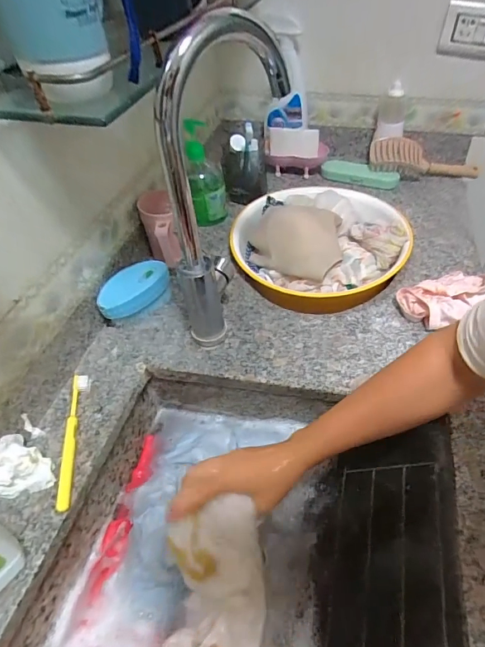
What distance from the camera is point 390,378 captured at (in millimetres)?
391

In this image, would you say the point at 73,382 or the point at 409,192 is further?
the point at 409,192

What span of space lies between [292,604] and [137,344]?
0.389 metres

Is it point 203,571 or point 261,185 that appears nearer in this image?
point 203,571

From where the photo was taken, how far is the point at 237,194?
828 millimetres

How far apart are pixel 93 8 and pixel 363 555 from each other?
1.886ft

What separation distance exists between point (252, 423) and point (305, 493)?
132mm

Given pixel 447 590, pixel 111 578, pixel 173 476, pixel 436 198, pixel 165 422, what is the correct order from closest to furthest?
1. pixel 447 590
2. pixel 111 578
3. pixel 173 476
4. pixel 165 422
5. pixel 436 198

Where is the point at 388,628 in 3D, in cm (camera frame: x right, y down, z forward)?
(14.7, 30.8, 33.7)

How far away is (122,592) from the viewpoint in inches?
16.54

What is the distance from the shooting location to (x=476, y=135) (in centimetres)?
83.7

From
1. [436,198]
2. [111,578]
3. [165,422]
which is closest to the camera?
[111,578]

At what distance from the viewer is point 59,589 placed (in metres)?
0.418

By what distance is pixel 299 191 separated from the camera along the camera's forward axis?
79.8 cm

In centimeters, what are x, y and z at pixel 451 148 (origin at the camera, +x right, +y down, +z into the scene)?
(47.9, -37.9, 88.9)

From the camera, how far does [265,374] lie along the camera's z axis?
1.680ft

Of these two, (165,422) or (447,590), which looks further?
(165,422)

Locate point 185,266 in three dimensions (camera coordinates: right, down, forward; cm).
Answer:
(-6.1, -5.9, 49.5)

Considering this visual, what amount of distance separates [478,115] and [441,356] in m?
0.716

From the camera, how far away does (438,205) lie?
31.07 inches

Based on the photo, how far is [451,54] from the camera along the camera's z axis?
2.512 ft

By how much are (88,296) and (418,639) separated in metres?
0.560

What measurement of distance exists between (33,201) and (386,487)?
51.3cm
